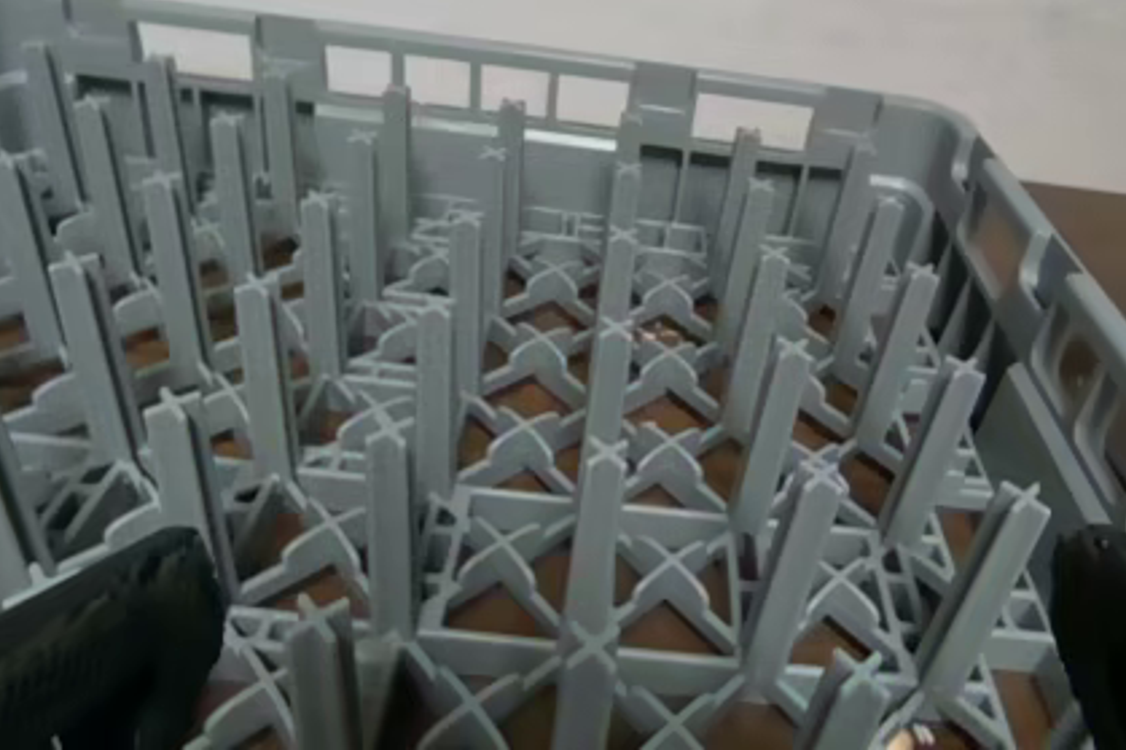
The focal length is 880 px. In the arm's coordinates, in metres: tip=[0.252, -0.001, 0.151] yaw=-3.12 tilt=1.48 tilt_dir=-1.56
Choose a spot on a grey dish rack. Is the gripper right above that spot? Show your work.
Grey dish rack: pixel (571, 364)
Spot straight below the gripper: below the picture
Error right in the picture: about -0.002 m
Error up in the picture: about 0.234 m
Picture right, in the arm's axes = (cos(yaw), sin(yaw)) = (cos(-3.12), sin(-3.12)) = (-1.000, -0.022)
Picture up, in the arm's axes = (-sin(yaw), cos(yaw)) = (0.022, -1.000)
Move = error right * picture right + error up * picture up = -0.002 * (-1.000, -0.022) + 0.234 * (0.022, -1.000) = (0.007, -0.234) m
Goal = tip + move = (0.252, -0.001) + (0.007, -0.234) = (0.259, -0.235) m
Length of the move = sqrt(0.007^2 + (-0.234)^2) = 0.234 m
Lined up (within 0.02 m)? 0.234 >= 0.02, so no
